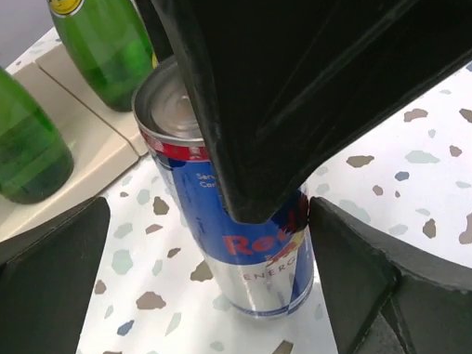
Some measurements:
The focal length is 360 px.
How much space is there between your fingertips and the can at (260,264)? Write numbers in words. thirty-one millimetres
